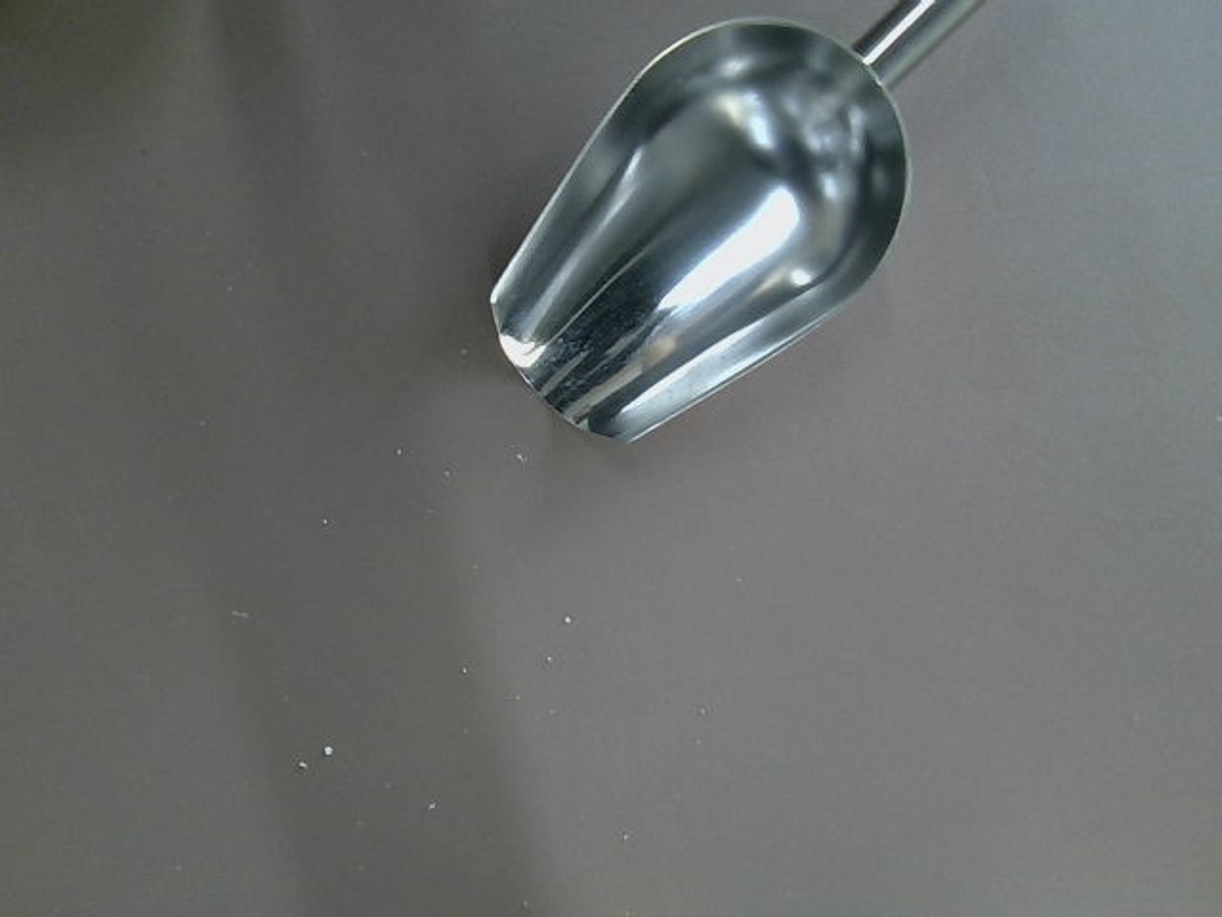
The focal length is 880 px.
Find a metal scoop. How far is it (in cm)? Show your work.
Position in the image: (707, 218)
Edges: (617, 102), (868, 276)
Apparent size = √((868 − 617)² + (276 − 102)²) = 305 px
True size ≈ 9.6 cm
Depth = focal length × true size / apparent size = 880 × 9.6 / 305 = 27.7 cm
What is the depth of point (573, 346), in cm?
30.5
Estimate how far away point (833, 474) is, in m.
0.321
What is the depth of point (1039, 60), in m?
0.309
